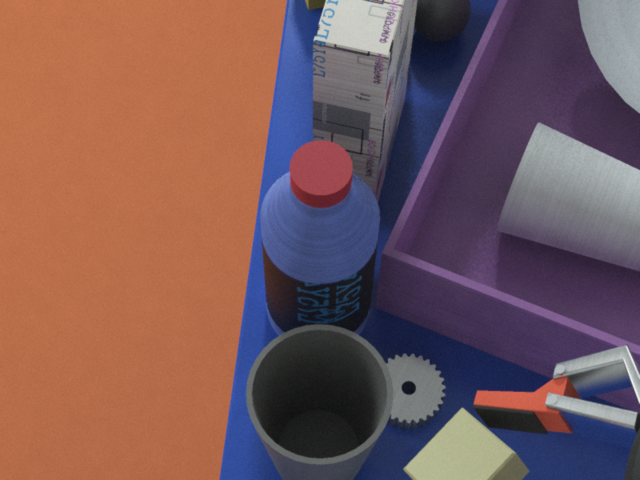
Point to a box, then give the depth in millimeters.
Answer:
(362, 79), 646 millimeters

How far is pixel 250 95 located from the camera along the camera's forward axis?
6.017 ft

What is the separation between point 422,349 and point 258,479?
122 millimetres

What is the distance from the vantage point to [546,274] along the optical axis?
0.767m

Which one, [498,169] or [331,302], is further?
[498,169]

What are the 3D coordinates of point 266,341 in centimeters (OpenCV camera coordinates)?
(-3.2, 5.9, 75.0)

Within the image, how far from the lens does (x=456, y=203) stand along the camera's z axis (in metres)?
0.787

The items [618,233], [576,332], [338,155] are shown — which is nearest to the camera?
[338,155]

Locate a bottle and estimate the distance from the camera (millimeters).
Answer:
[319, 242], 632 millimeters

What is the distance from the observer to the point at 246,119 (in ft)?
5.959

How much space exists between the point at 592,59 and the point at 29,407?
101.7cm

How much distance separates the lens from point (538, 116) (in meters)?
0.815

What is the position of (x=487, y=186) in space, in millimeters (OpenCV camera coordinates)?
(104, -33, 793)

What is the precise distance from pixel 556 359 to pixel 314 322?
0.137m

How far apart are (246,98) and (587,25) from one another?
1081 millimetres

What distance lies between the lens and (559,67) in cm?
83.2

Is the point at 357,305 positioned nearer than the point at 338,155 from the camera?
No

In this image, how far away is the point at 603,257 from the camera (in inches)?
29.04

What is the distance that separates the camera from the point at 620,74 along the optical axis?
0.778 m
